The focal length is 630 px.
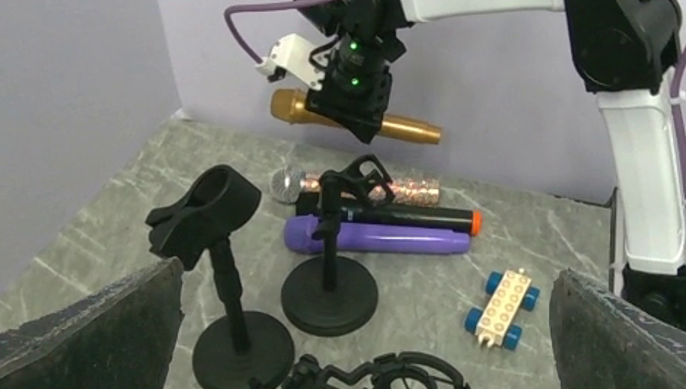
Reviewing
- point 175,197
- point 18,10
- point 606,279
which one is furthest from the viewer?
point 175,197

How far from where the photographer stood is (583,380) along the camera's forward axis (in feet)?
0.390

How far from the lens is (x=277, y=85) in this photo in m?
0.984

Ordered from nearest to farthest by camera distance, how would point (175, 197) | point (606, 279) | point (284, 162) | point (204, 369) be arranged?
1. point (204, 369)
2. point (606, 279)
3. point (175, 197)
4. point (284, 162)

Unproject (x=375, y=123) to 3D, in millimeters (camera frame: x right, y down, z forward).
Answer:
(41, -88, 786)

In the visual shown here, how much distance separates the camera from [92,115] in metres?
0.877

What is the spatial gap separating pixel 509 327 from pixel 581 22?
35.3 cm

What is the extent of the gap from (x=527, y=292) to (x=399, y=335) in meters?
0.162

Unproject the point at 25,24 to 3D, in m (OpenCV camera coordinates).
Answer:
(-0.357, -0.192, 0.737)

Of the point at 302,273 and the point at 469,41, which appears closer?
the point at 302,273

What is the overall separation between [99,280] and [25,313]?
8.7 cm

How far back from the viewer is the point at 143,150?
98.7 cm

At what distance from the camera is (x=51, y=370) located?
96 millimetres

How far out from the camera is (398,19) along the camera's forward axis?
63.5 centimetres

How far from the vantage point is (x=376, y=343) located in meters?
0.713

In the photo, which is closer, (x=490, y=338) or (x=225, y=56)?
(x=490, y=338)

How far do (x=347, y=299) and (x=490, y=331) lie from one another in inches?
6.65

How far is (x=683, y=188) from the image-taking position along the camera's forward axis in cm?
55.8

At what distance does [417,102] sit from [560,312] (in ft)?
2.625

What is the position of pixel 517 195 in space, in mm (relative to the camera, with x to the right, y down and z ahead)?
(255, 2, 898)

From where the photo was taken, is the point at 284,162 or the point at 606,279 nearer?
the point at 606,279

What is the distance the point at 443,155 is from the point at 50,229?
1.825ft

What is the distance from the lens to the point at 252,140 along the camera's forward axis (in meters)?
1.002
